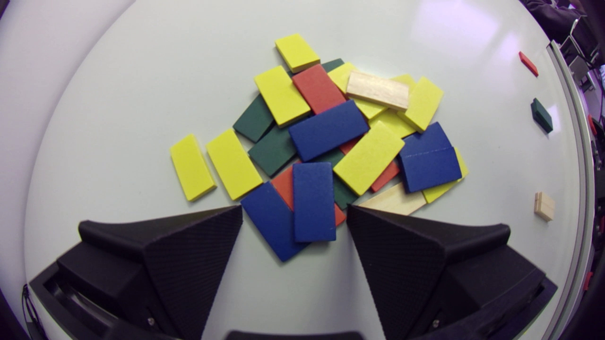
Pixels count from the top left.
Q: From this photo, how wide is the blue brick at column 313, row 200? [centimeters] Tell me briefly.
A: The real width of the blue brick at column 313, row 200 is roughly 2.1 centimeters.
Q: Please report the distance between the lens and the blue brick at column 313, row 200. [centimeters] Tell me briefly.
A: The z-distance from the camera to the blue brick at column 313, row 200 is 11.0 centimeters.
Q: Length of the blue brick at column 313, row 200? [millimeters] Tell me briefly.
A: At its longest, the blue brick at column 313, row 200 measures roughly 42 millimeters.
